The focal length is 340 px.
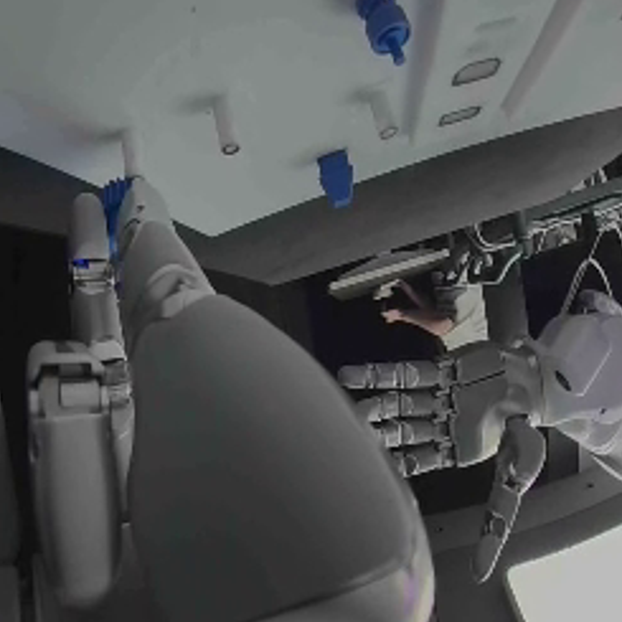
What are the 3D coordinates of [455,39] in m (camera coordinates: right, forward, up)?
(0.062, 0.117, 0.082)

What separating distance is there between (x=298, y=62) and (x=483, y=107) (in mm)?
119

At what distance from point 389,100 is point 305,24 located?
0.074 meters

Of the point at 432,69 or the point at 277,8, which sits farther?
the point at 432,69

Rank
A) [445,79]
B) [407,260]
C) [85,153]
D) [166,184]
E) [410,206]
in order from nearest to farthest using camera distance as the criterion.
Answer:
[85,153]
[445,79]
[166,184]
[410,206]
[407,260]

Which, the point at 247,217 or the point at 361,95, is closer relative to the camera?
the point at 361,95

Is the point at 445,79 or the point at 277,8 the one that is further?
the point at 445,79

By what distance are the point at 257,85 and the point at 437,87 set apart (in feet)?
0.282

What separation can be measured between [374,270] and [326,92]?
1.585 metres

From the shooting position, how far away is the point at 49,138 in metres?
0.100

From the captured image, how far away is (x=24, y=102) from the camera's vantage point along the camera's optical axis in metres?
0.078

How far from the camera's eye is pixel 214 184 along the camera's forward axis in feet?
0.639

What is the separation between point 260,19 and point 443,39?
7.1 cm

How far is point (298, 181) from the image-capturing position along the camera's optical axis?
23.2 cm

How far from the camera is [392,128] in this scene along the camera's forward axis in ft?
0.516

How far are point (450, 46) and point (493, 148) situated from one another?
7.51 inches

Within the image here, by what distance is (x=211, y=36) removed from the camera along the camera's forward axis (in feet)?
0.307

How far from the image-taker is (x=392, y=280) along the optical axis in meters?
1.797

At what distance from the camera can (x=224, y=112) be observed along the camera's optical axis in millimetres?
124

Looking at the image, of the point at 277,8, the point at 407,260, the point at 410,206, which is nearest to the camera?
the point at 277,8

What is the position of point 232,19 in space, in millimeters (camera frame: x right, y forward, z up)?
(-20, 90, 73)

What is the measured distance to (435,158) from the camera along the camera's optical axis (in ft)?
0.888

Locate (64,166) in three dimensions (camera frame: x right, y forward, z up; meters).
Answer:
(-0.107, 0.120, 0.054)
